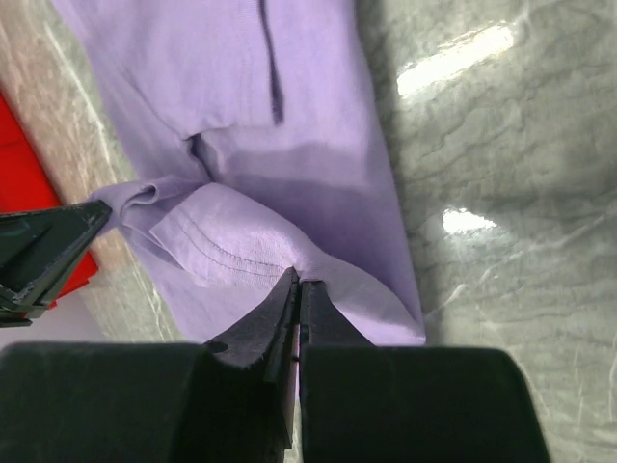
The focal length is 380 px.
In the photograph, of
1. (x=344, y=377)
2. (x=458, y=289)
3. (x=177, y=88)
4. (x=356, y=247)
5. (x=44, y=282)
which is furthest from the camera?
(x=44, y=282)

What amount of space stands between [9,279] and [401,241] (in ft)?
0.792

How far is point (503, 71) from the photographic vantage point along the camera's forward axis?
124 mm

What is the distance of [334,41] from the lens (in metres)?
0.148

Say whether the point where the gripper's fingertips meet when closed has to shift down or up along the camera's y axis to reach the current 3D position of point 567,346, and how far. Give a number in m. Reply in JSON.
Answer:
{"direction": "down", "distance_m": 0.028}

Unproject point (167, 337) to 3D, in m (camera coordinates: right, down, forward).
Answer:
(-0.188, 0.135, 0.475)

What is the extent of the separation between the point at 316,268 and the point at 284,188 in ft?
0.225

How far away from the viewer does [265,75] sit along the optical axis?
0.175 metres

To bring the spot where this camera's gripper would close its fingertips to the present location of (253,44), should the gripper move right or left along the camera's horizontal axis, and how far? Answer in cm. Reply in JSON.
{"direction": "left", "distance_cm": 2.4}

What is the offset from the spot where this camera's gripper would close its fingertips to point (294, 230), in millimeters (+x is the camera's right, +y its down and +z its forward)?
(-5, -18, 24)

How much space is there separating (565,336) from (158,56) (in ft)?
0.804

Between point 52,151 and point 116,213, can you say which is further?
point 52,151

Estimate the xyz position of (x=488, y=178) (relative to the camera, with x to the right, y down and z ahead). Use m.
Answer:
(0.064, -0.019, 0.141)

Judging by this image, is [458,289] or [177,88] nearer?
[458,289]

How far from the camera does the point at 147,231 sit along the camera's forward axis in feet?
0.775

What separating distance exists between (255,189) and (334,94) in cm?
8.1

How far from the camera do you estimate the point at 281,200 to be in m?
0.211

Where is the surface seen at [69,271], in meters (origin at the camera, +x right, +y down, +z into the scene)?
(-0.173, 0.029, 0.263)

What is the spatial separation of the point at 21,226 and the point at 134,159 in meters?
0.085

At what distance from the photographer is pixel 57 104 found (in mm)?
389

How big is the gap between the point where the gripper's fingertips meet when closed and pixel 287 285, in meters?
0.030

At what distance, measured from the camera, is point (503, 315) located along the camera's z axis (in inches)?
6.33

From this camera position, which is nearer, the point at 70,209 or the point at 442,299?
the point at 442,299

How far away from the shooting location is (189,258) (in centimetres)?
20.7

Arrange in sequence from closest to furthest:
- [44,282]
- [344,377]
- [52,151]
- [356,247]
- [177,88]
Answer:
[344,377]
[356,247]
[177,88]
[44,282]
[52,151]

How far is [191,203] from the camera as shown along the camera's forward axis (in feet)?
0.691

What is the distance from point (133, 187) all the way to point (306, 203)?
120 millimetres
